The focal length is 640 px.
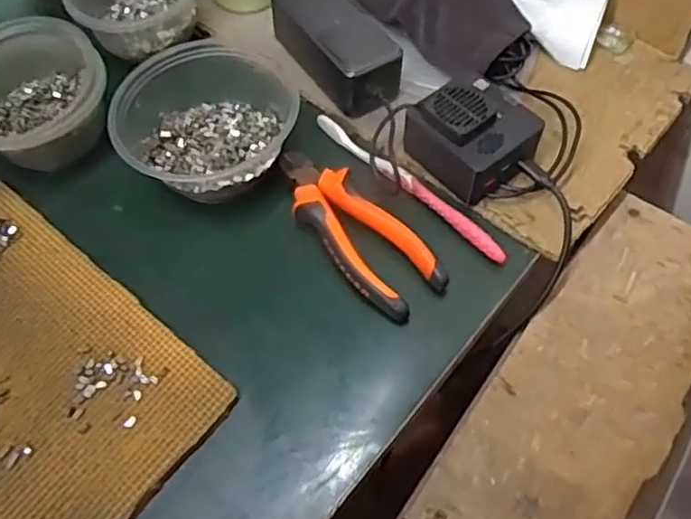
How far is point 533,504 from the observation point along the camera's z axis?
0.407 meters

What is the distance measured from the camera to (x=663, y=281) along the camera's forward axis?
47.3 cm

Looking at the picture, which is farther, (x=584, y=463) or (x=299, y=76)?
(x=299, y=76)

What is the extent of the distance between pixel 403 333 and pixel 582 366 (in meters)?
0.122

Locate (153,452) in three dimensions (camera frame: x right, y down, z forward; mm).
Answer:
(-114, 113, 395)

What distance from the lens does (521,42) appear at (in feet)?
1.660

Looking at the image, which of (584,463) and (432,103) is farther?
(432,103)

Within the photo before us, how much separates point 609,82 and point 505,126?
0.137 metres

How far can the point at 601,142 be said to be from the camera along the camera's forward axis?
0.501m

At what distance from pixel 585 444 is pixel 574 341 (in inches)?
2.70

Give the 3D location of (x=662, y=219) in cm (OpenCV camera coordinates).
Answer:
(24.3, -3.2, 49.7)

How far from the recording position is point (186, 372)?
41.8 cm

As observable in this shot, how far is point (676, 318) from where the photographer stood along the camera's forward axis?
1.508 feet

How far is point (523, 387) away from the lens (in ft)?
1.436

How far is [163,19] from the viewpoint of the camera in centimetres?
53.4

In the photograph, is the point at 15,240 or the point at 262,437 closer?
the point at 262,437

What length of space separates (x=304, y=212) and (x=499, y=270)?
0.144 m

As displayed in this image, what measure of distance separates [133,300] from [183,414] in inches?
3.63

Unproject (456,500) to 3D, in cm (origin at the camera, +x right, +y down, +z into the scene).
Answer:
(6.7, 14.4, 40.8)

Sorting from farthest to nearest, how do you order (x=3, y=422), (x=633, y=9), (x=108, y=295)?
(x=633, y=9)
(x=108, y=295)
(x=3, y=422)

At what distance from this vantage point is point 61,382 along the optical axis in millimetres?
416

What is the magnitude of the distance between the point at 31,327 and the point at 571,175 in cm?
40.0

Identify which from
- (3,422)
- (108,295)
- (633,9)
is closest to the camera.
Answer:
(3,422)
